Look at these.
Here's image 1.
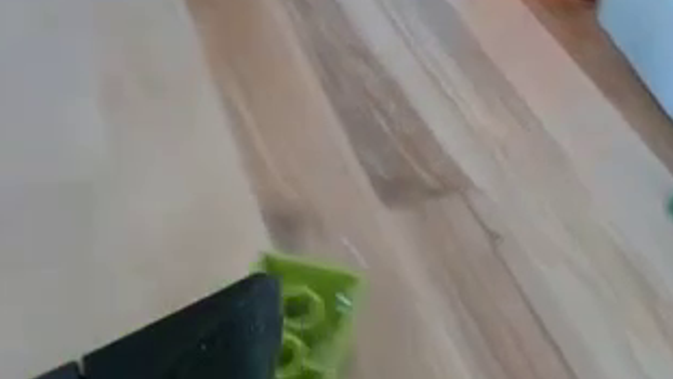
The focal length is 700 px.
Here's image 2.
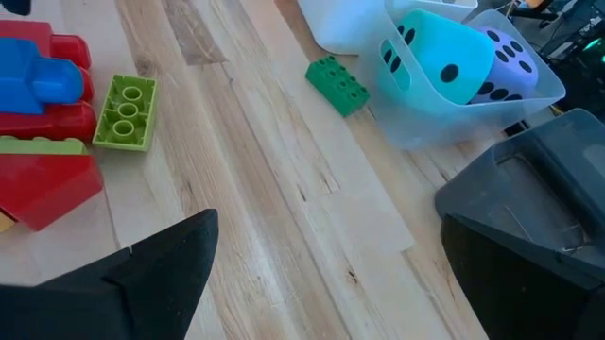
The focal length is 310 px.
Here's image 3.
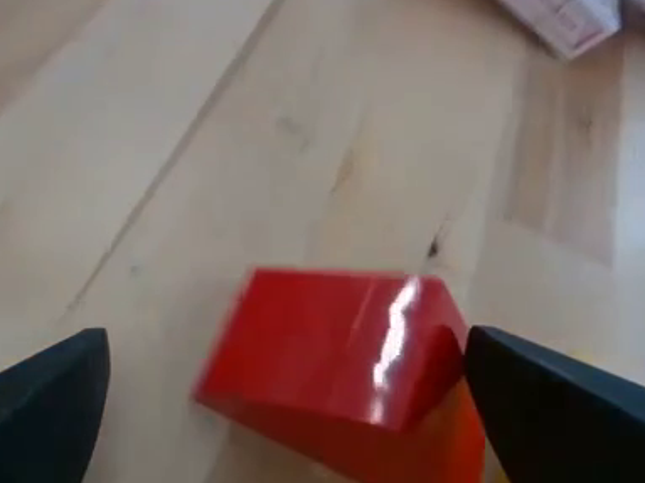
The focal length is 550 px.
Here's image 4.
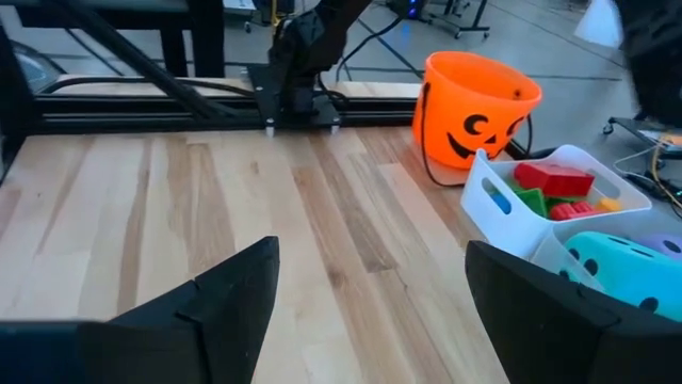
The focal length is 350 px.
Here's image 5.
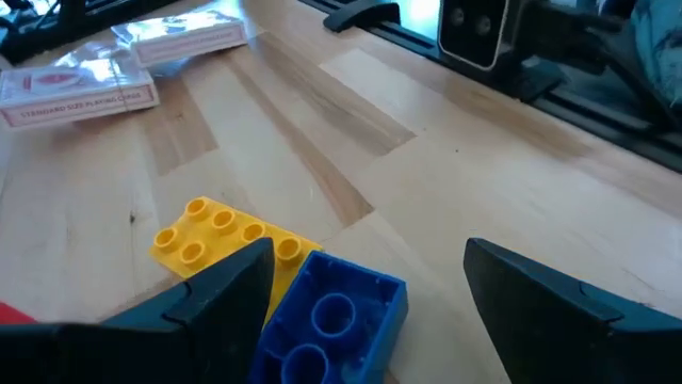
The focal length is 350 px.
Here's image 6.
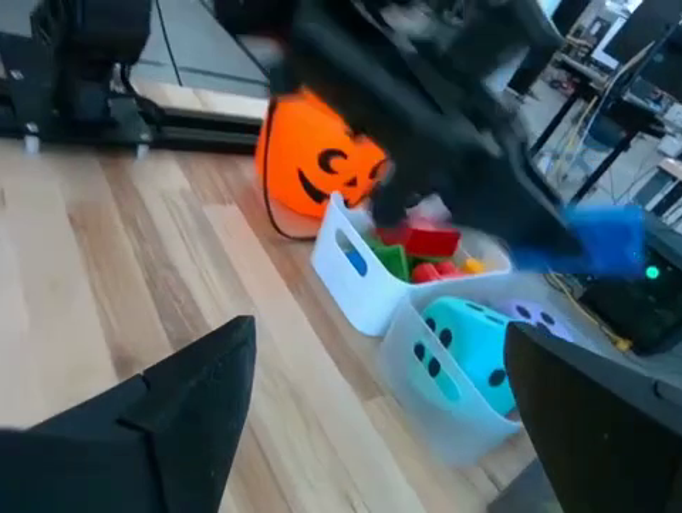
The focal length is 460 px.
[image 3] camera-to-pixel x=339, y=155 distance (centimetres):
16.3
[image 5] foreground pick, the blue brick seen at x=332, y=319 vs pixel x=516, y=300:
pixel x=516, y=300
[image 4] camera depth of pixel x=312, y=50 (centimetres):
47.3
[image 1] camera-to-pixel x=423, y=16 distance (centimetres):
36.3
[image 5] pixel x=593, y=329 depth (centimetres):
6.0
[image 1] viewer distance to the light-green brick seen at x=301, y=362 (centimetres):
19.5
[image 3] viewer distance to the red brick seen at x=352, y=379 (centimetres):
10.0
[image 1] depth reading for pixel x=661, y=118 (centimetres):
31.9
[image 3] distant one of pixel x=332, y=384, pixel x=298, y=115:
pixel x=298, y=115
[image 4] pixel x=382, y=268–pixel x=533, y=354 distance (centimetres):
31.0
